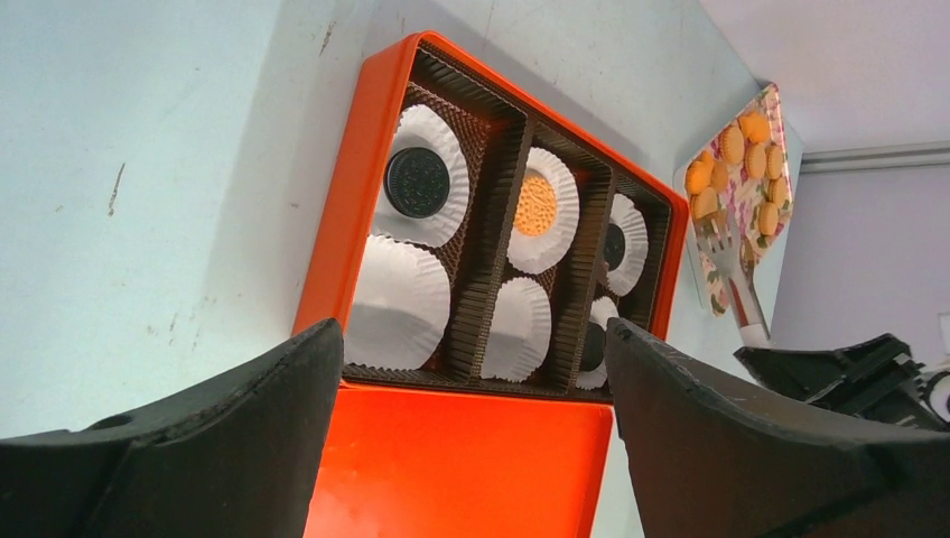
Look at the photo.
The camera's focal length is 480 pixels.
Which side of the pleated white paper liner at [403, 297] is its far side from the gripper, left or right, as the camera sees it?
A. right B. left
B
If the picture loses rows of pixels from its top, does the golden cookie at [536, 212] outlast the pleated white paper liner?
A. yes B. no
B
